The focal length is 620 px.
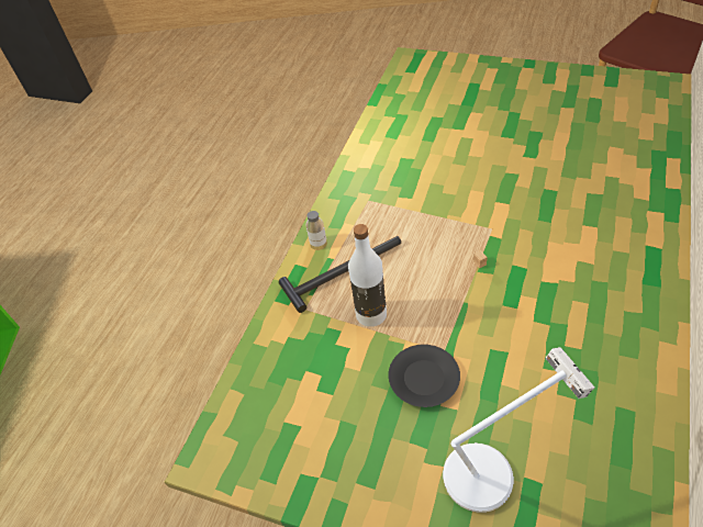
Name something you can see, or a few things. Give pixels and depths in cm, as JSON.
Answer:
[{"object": "plate", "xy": [424, 376], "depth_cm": 138.5}, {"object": "bottle", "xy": [367, 280], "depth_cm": 135.8}, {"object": "hammer", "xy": [326, 277], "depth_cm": 157.7}]

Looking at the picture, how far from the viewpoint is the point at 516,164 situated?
1817mm

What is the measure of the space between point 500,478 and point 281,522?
0.44 metres

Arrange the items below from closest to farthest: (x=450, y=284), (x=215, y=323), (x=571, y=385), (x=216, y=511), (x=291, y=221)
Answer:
(x=571, y=385) → (x=450, y=284) → (x=216, y=511) → (x=215, y=323) → (x=291, y=221)

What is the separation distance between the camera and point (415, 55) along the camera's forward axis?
7.389 feet

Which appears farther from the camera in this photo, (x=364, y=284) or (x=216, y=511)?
(x=216, y=511)

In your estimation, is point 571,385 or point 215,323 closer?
point 571,385

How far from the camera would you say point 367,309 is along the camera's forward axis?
56.59 inches

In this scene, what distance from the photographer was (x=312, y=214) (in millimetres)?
1604

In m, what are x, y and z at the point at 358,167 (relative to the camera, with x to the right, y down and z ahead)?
(0.022, -0.292, 1.878)

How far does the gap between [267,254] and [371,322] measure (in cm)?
113.8

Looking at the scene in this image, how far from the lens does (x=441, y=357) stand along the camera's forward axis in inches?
55.27

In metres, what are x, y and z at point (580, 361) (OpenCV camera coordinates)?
(0.509, 0.218, 1.374)

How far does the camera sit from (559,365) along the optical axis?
1.06 metres

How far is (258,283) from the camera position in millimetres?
2431

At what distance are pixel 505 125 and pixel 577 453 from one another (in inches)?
42.24

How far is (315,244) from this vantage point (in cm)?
165.5

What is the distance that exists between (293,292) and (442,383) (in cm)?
43.5
